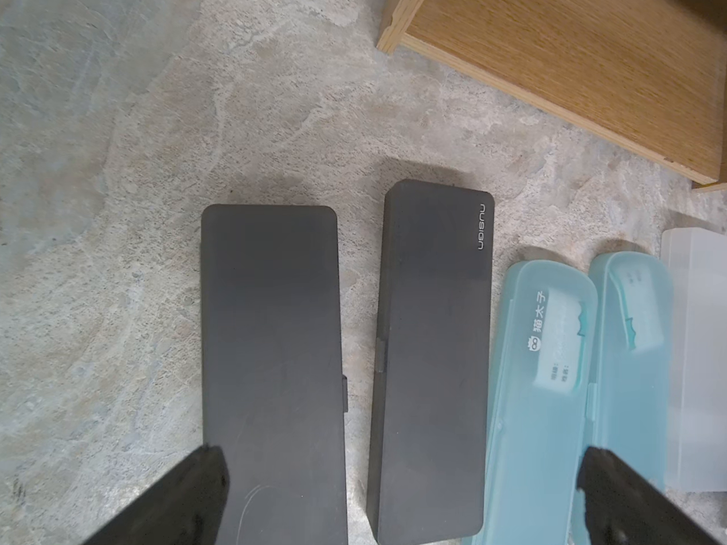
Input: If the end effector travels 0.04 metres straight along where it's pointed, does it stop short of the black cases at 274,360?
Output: Yep
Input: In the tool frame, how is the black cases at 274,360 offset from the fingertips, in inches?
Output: left by 2.6, down by 2.0, forward by 3.4
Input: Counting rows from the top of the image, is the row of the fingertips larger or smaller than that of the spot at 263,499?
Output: Smaller
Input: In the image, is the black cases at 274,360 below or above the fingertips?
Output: Above
